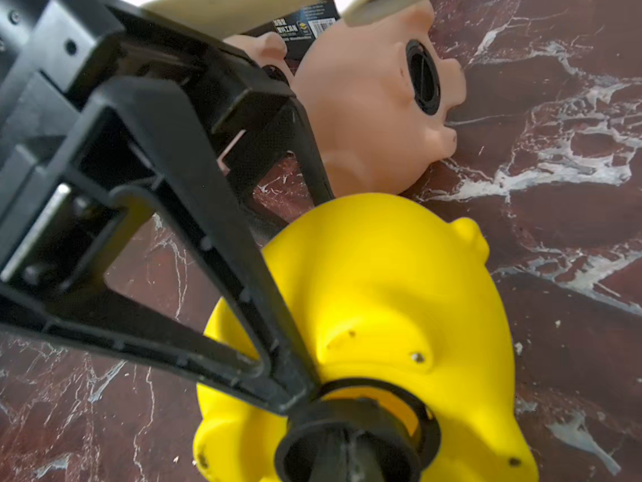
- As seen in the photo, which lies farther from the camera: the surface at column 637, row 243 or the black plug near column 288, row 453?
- The surface at column 637, row 243.
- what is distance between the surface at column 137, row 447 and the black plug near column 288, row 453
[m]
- 0.210 metres.
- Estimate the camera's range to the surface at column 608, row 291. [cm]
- 17.5 centimetres.
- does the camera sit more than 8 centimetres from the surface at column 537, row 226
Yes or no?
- Yes.
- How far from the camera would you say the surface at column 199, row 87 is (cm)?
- 13.1 centimetres.
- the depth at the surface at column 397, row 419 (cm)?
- 9.1 centimetres.
